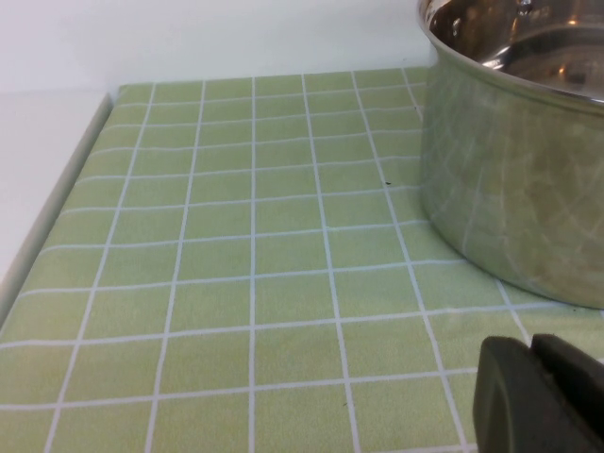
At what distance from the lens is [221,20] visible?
568 mm

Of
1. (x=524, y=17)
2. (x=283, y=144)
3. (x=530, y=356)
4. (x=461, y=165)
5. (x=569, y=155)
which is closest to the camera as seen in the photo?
(x=530, y=356)

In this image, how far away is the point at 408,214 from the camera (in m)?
0.413

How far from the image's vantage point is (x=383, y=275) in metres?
0.367

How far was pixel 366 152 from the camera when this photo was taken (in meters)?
0.481

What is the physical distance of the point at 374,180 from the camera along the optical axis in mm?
448

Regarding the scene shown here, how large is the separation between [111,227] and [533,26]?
34.0 centimetres

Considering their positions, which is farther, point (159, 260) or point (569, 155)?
point (159, 260)

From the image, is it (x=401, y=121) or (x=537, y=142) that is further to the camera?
(x=401, y=121)

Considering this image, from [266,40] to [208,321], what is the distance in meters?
0.345

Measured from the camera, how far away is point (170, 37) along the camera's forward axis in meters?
0.580

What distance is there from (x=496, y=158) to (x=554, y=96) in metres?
0.050

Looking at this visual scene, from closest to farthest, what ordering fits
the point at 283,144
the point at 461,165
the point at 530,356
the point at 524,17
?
the point at 530,356 → the point at 461,165 → the point at 524,17 → the point at 283,144

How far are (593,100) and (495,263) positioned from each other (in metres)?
0.124

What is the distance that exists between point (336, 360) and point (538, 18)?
0.945ft

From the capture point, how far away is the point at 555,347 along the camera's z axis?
4.08 inches

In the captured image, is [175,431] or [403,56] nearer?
[175,431]

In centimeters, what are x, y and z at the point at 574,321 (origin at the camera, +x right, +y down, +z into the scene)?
(15.7, 5.0, 32.8)

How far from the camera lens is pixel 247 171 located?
470 mm

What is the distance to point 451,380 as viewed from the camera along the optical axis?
0.992ft

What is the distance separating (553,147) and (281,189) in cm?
21.6

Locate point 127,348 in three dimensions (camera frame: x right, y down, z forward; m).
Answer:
(-0.099, 0.067, 0.333)

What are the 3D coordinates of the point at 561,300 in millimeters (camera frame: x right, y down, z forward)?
(155, 39, 339)
